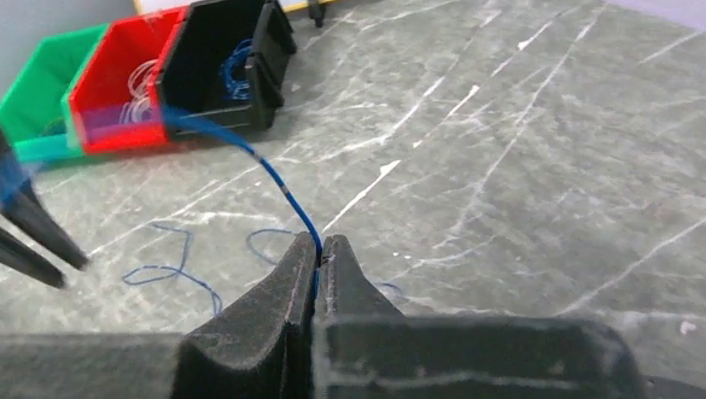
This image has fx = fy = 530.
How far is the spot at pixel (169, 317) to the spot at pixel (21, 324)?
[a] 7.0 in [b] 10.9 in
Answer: [a] 7.0 in
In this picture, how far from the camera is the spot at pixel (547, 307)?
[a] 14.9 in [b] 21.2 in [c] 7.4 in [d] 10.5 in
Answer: [a] 14.9 in
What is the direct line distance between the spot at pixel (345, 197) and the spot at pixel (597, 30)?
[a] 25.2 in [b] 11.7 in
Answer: [b] 11.7 in
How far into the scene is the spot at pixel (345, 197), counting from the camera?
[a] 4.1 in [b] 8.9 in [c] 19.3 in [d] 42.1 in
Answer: [c] 19.3 in
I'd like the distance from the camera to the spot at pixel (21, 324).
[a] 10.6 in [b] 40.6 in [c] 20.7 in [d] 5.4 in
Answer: [c] 20.7 in
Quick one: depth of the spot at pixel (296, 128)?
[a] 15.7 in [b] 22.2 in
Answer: [b] 22.2 in
